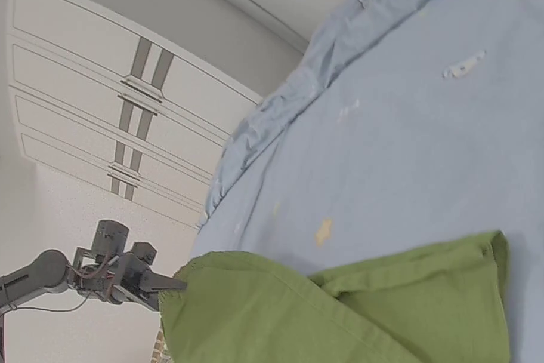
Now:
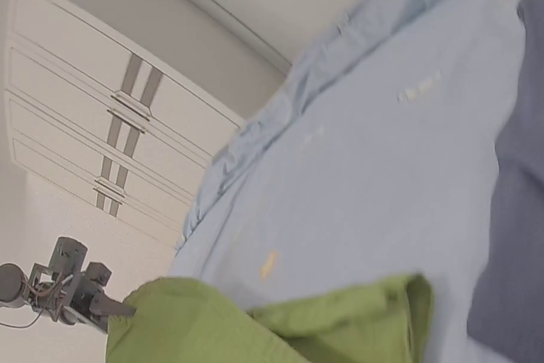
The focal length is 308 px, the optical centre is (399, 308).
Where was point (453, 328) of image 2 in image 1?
[532, 273]
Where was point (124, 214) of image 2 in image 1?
[140, 197]
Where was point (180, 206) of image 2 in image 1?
[196, 186]
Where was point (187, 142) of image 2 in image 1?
[202, 121]
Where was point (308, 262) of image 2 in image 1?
[373, 227]
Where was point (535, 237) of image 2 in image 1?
out of view
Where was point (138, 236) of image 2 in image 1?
[155, 218]
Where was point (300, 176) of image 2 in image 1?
[344, 148]
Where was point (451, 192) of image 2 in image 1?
[515, 163]
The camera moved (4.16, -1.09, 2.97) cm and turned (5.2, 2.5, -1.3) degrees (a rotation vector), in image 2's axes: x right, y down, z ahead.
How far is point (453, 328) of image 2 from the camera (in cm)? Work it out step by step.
Same point in image 1: (532, 273)
Lens distortion: too large to triangulate
Estimated depth: about 13.3 cm
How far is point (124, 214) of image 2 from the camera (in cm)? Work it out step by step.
Same point in image 1: (140, 197)
Lens distortion: too large to triangulate
Estimated depth: about 173.2 cm
